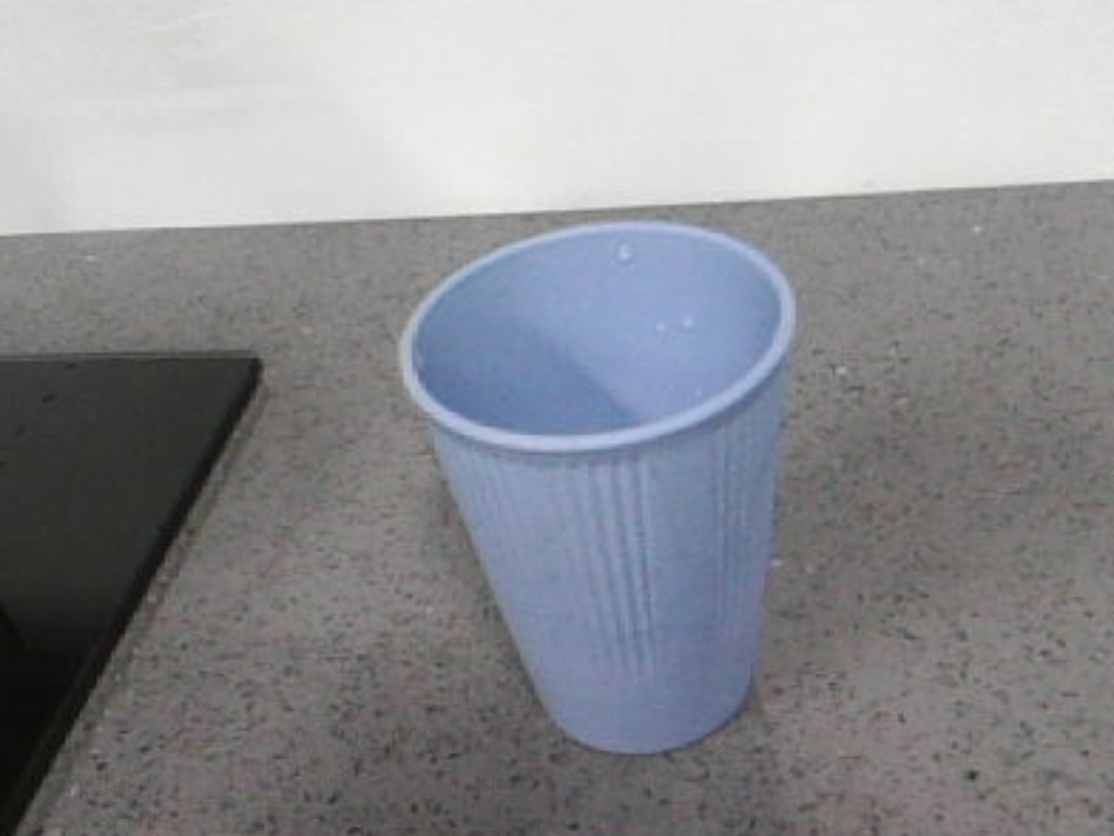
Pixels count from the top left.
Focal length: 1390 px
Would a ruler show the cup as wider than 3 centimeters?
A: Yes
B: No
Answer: A
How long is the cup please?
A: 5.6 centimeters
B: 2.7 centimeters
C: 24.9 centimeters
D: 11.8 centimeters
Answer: D
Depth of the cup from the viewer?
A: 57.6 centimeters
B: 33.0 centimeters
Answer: B
